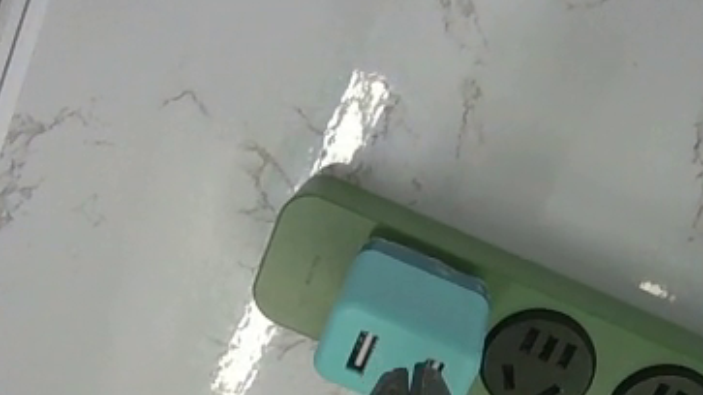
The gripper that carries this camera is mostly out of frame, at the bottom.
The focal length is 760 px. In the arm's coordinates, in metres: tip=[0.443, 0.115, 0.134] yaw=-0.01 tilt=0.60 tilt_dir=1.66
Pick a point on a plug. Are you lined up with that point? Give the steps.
Plug: at (403, 310)
Going straight down, the gripper lands at: (422, 321)
Offset right in the image: about -0.005 m
Offset up in the image: about 0.002 m
Image right, in the arm's axes = (cos(yaw), sin(yaw)) = (cos(-0.01), sin(-0.01)) = (1.000, -0.010)
Image up, in the arm's axes = (-sin(yaw), cos(yaw)) = (0.010, 1.000)
Move = offset right * image right + offset up * image up = -0.005 * (1.000, -0.010) + 0.002 * (0.010, 1.000) = (-0.005, 0.002) m
Goal = tip + move = (0.443, 0.115) + (-0.005, 0.002) = (0.438, 0.117) m
Length of the move = sqrt((-0.005)^2 + 0.002^2) = 0.005 m
Lined up (within 0.02 m)? 0.005 < 0.02, so yes
